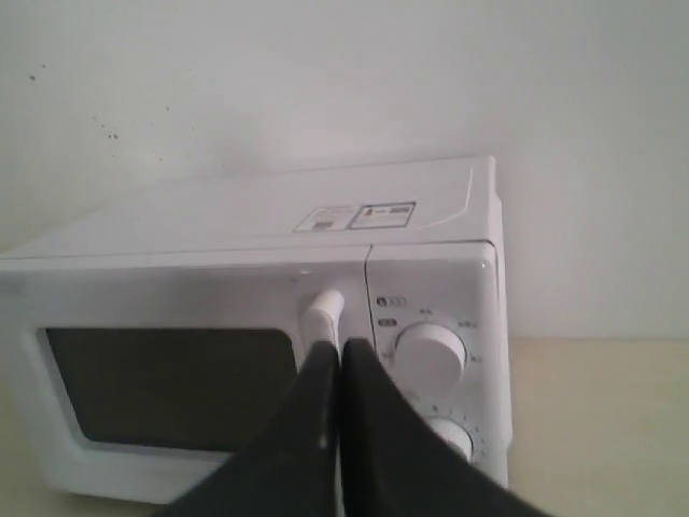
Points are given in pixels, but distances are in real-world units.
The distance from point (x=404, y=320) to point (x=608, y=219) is 36.1 centimetres.
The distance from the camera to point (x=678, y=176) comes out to 55.5 centimetres.
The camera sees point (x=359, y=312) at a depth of 35.4 centimetres.
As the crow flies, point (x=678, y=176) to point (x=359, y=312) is 40.8 centimetres.
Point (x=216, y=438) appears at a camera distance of 44.3 centimetres.
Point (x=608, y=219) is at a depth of 59.2 centimetres.
